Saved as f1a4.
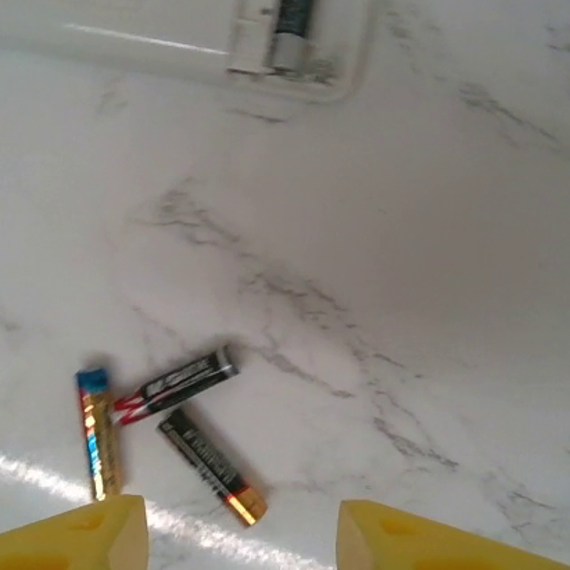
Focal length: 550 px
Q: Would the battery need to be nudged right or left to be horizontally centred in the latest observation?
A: right
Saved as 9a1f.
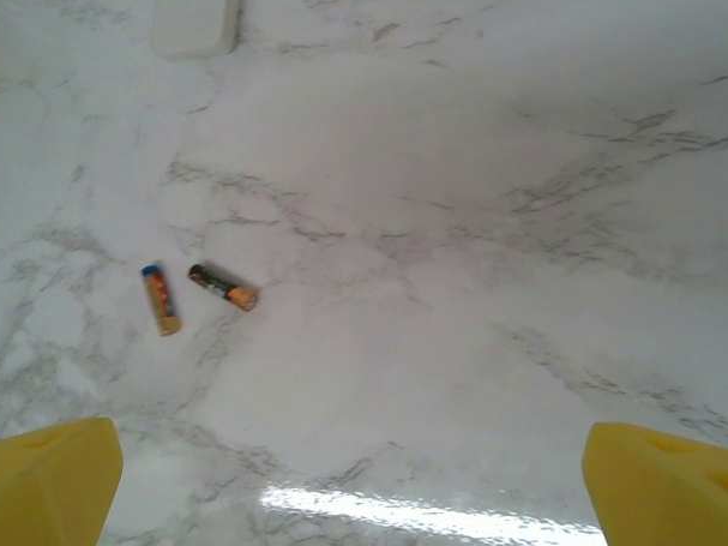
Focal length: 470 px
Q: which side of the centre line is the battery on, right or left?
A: left
